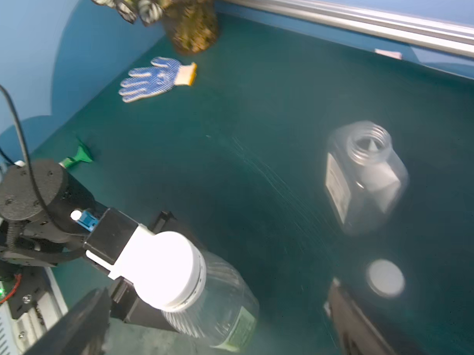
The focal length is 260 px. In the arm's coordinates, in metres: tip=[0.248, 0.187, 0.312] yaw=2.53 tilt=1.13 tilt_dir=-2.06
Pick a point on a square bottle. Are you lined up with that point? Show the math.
Square bottle: at (364, 175)
Going straight down, the gripper lands at: (282, 349)
Offset right in the picture ≈ 0.111 m
Offset up in the picture ≈ 0.131 m
Picture right, in the arm's axes = (cos(yaw), sin(yaw)) = (cos(2.53), sin(2.53)) = (-0.819, 0.574)
Picture up, in the arm's axes = (-sin(yaw), cos(yaw)) = (-0.574, -0.819)
Move = offset right × picture right + offset up × picture up = 0.111 × (-0.819, 0.574) + 0.131 × (-0.574, -0.819) = (-0.166, -0.044) m
Target = tip + move = (0.248, 0.187) + (-0.166, -0.044) = (0.082, 0.143) m
Distance to move = √((-0.166)² + (-0.044)²) = 0.172 m
Lined up (within 0.02 m)? 0.172 ≥ 0.02, so no
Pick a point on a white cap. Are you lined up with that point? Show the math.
White cap: at (169, 272)
Going straight down, the gripper lands at: (282, 349)
Offset right in the picture ≈ -0.043 m
Offset up in the picture ≈ 0.023 m
Picture right, in the arm's axes = (cos(yaw), sin(yaw)) = (cos(2.53), sin(2.53)) = (-0.819, 0.574)
Picture up, in the arm's axes = (-sin(yaw), cos(yaw)) = (-0.574, -0.819)
Move = offset right × picture right + offset up × picture up = -0.043 × (-0.819, 0.574) + 0.023 × (-0.574, -0.819) = (0.022, -0.044) m
Target = tip + move = (0.248, 0.187) + (0.022, -0.044) = (0.270, 0.143) m
Distance to move = √(0.022² + (-0.044)²) = 0.049 m
Lined up (within 0.02 m)? 0.049 ≥ 0.02, so no
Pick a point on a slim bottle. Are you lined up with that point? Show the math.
Slim bottle: at (226, 316)
Going straight down, the gripper lands at: (282, 349)
Offset right in the picture ≈ -0.026 m
Offset up in the picture ≈ 0.011 m
Picture right, in the arm's axes = (cos(yaw), sin(yaw)) = (cos(2.53), sin(2.53)) = (-0.819, 0.574)
Picture up, in the arm's axes = (-sin(yaw), cos(yaw)) = (-0.574, -0.819)
Move = offset right × picture right + offset up × picture up = -0.026 × (-0.819, 0.574) + 0.011 × (-0.574, -0.819) = (0.015, -0.024) m
Target = tip + move = (0.248, 0.187) + (0.015, -0.024) = (0.263, 0.163) m
Distance to move = √(0.015² + (-0.024)²) = 0.028 m
Lined up (within 0.02 m)? 0.028 ≥ 0.02, so no
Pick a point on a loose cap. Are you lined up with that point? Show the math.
Loose cap: at (386, 278)
Going straight down, the gripper lands at: (282, 349)
Offset right in the picture ≈ 0.138 m
Offset up in the picture ≈ 0.068 m
Picture right, in the arm's axes = (cos(yaw), sin(yaw)) = (cos(2.53), sin(2.53)) = (-0.819, 0.574)
Picture up, in the arm's axes = (-sin(yaw), cos(yaw)) = (-0.574, -0.819)
Move = offset right × picture right + offset up × picture up = 0.138 × (-0.819, 0.574) + 0.068 × (-0.574, -0.819) = (-0.152, 0.024) m
Target = tip + move = (0.248, 0.187) + (-0.152, 0.024) = (0.096, 0.211) m
Distance to move = √((-0.152)² + 0.024²) = 0.154 m
Lined up (within 0.02 m)? 0.154 ≥ 0.02, so no
